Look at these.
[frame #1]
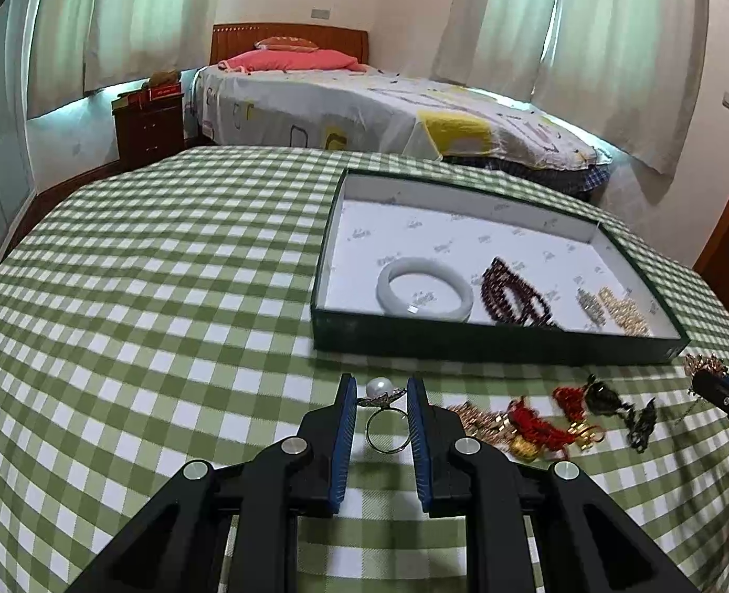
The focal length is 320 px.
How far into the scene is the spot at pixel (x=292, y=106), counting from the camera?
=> 78.0cm
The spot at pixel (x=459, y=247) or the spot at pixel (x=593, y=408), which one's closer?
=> the spot at pixel (x=593, y=408)
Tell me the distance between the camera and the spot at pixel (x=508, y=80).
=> 143.0cm
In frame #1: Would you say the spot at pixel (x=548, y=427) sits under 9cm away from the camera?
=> no
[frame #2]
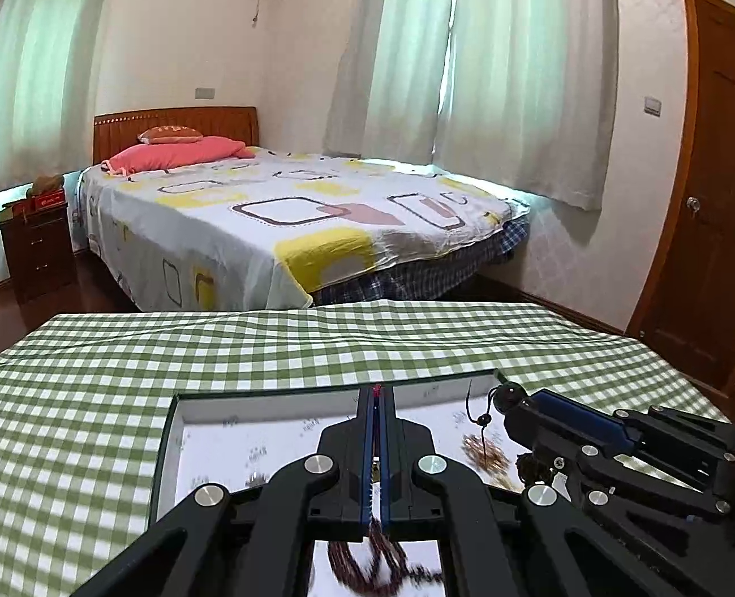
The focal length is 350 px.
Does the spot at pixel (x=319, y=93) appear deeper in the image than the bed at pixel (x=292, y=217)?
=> yes
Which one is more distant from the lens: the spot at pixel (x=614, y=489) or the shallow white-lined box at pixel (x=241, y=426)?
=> the shallow white-lined box at pixel (x=241, y=426)
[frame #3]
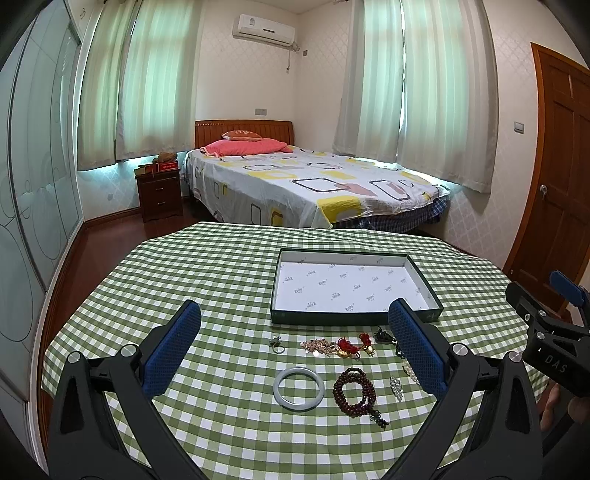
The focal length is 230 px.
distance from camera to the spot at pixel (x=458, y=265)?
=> 56.4cm
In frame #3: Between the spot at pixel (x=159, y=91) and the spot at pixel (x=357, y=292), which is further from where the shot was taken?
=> the spot at pixel (x=159, y=91)
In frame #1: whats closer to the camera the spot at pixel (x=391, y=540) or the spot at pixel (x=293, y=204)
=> the spot at pixel (x=391, y=540)
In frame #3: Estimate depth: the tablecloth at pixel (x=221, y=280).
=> 46.9cm
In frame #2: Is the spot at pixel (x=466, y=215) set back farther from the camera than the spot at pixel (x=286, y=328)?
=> yes
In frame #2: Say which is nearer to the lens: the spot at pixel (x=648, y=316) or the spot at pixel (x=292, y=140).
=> the spot at pixel (x=648, y=316)
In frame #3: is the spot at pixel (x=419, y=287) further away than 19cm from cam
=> yes
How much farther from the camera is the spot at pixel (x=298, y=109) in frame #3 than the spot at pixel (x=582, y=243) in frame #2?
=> 128.5cm
